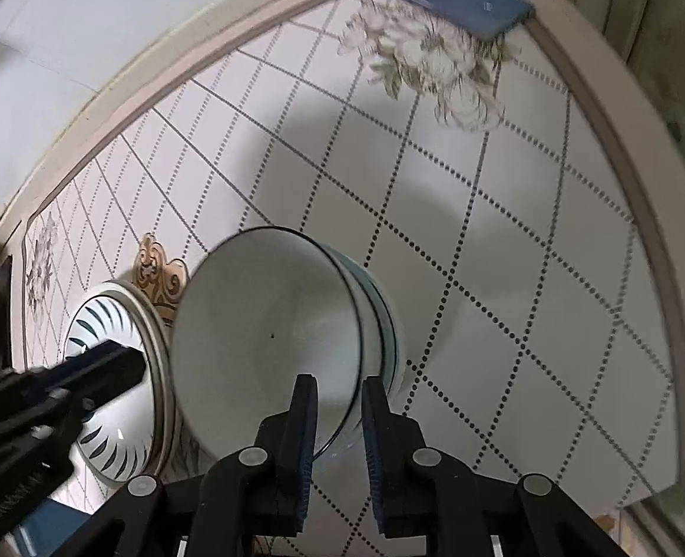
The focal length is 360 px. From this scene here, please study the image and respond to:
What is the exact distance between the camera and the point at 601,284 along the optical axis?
0.183 m

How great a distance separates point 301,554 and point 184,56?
1.787 feet

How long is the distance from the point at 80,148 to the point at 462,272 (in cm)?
57.2

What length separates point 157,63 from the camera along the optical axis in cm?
36.3

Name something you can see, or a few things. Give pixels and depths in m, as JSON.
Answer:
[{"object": "plain white bowl", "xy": [270, 336], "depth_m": 0.178}, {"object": "blue phone", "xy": [458, 0], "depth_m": 0.239}, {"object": "patterned bowl", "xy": [132, 419], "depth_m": 0.278}]

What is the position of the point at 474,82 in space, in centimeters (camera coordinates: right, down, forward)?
(9.9, -14.7, 23.1)

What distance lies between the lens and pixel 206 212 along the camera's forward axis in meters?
0.304

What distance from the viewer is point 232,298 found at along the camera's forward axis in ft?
0.560

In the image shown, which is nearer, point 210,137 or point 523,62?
point 523,62

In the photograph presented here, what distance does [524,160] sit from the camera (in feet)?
0.694

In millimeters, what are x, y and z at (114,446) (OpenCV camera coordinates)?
(-226, 164, 279)

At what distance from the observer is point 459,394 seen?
0.206 meters

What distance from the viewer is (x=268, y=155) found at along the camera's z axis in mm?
287

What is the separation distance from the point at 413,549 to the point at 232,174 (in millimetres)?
328

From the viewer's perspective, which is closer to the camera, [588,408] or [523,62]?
[588,408]

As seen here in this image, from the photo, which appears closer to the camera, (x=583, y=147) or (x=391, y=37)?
(x=583, y=147)

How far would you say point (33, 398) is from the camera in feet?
0.314

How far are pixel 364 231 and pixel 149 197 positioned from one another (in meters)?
0.246
